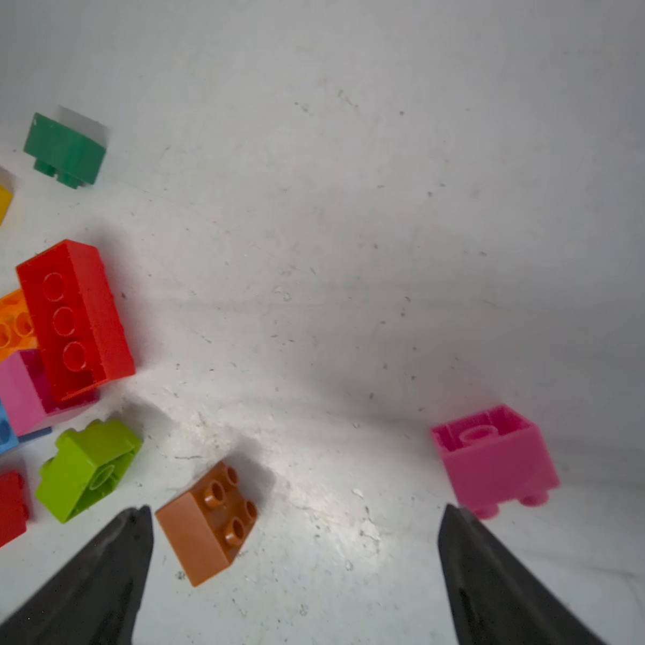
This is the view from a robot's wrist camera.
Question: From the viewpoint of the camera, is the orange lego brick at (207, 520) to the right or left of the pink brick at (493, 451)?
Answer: left

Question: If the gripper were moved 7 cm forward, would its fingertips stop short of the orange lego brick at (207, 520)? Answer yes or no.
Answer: no

